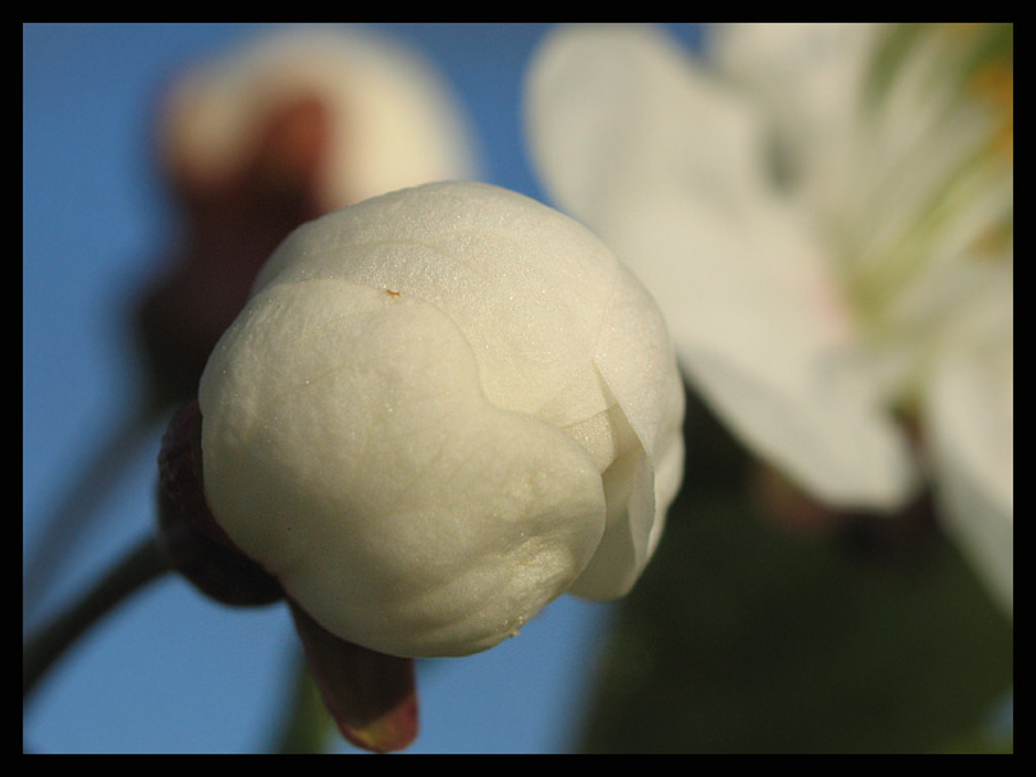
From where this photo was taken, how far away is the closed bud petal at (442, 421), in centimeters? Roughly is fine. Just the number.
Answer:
4
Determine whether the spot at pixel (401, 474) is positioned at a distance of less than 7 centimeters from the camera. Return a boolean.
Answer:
True
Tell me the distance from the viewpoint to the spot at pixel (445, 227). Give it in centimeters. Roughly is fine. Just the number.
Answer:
4
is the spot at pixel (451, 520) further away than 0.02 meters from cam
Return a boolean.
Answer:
True
